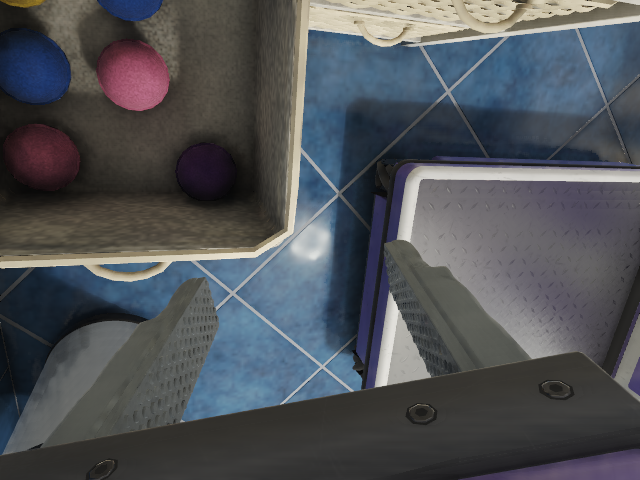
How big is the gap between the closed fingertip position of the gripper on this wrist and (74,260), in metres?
0.211

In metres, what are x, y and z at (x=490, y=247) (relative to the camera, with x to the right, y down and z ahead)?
(0.314, 0.014, 0.779)

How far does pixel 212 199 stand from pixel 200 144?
0.058 meters

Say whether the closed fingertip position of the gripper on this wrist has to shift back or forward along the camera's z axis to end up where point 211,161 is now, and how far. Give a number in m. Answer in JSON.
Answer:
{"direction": "forward", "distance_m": 0.242}

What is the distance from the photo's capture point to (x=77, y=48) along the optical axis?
0.407 metres

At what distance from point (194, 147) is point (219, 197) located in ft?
0.188

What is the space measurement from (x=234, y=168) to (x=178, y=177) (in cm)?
5.9

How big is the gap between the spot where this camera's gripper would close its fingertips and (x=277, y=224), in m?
0.195

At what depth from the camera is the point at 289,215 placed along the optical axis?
0.344 metres

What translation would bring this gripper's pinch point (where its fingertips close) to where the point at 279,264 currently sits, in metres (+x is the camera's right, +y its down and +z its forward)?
(-0.075, 0.031, 0.694)

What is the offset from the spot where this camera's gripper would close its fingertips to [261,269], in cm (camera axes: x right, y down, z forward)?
(-11.2, 4.1, 68.7)

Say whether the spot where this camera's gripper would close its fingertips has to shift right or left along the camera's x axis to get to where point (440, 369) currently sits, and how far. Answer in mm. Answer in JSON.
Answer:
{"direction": "right", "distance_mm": 41}

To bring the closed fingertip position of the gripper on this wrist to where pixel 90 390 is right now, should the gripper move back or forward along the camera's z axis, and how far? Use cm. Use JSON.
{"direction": "back", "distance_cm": 7.5}

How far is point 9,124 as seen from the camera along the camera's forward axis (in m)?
0.413

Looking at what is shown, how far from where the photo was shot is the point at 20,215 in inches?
14.71

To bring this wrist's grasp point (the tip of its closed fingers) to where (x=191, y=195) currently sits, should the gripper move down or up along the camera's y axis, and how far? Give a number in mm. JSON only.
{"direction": "up", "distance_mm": 67}

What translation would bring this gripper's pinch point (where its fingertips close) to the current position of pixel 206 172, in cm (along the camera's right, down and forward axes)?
(-10.5, -8.7, 24.1)

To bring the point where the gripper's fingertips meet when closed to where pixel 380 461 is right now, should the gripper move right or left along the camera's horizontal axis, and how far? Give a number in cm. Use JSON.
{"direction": "right", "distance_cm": 1.7}

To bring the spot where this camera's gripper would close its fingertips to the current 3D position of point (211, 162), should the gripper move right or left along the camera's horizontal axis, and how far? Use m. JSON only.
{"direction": "left", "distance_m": 0.101}

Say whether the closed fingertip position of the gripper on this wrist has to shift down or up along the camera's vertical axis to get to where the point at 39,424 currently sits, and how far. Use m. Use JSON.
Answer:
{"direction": "down", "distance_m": 0.227}
